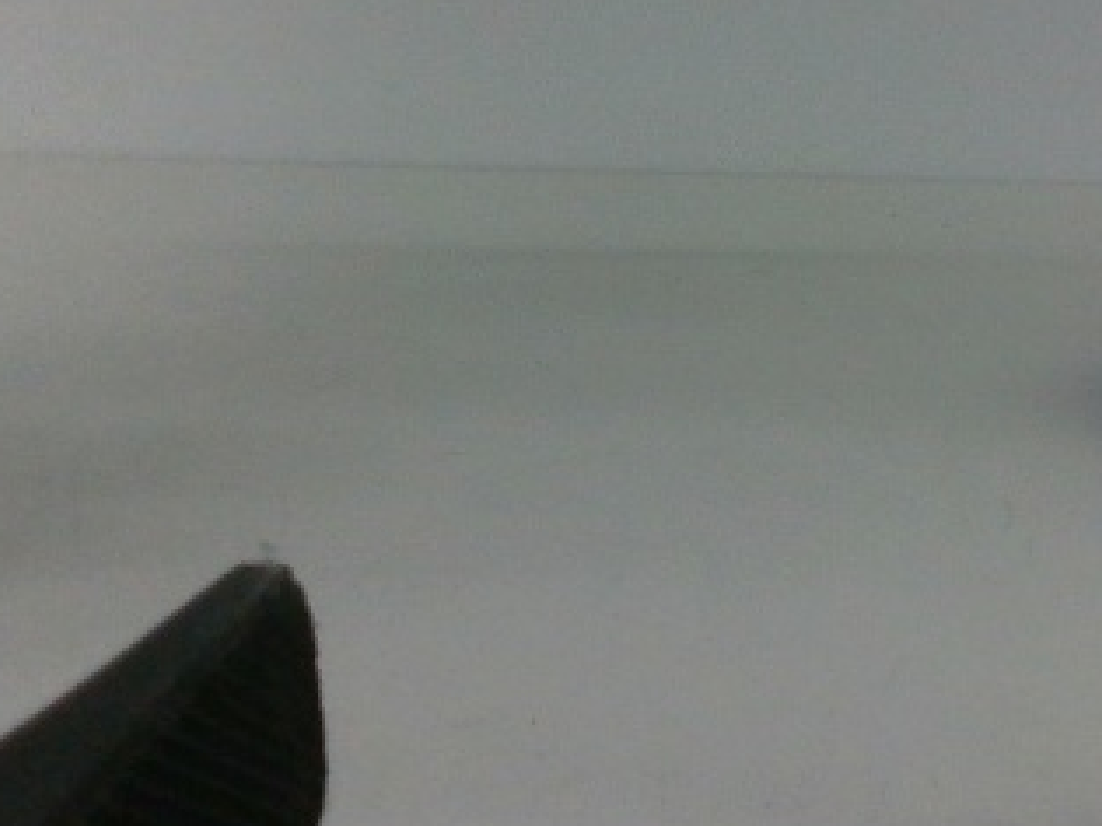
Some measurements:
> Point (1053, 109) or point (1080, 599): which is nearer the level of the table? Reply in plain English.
The one that's lower is point (1080, 599).
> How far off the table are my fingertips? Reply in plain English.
The tool tip's height over the table is 182 mm.
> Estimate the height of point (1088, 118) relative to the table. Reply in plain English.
Measured up from the table, point (1088, 118) is at 30 mm.
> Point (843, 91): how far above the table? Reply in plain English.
Relative to the table, the height of point (843, 91) is 37 mm.
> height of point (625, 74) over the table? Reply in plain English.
Measured up from the table, point (625, 74) is at 41 mm.
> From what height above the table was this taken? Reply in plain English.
The lens's height over the table is 263 mm.
